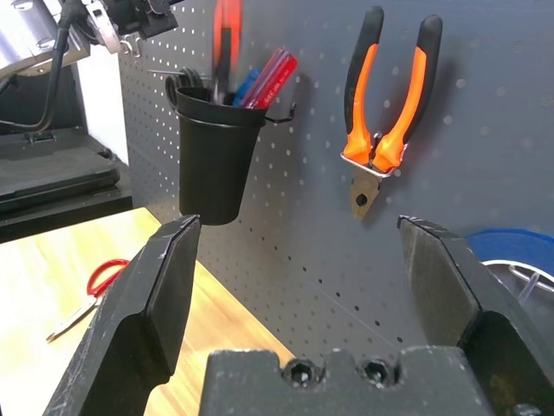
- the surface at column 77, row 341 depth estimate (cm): 42
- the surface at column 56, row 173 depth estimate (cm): 92
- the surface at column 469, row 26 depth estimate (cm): 21
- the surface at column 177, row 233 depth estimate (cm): 11
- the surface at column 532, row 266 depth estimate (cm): 21
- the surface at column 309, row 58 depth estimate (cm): 31
